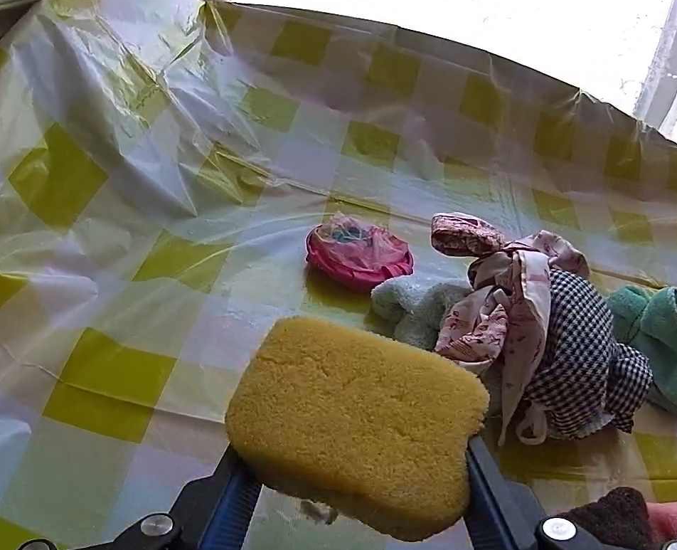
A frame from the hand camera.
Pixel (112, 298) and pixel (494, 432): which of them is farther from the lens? Pixel (112, 298)
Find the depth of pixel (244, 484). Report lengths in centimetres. 9.3 cm
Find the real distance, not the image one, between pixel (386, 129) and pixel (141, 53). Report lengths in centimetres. 26.2 cm
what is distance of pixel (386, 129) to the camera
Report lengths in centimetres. 45.5 cm
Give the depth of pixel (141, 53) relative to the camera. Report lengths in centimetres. 30.6 cm
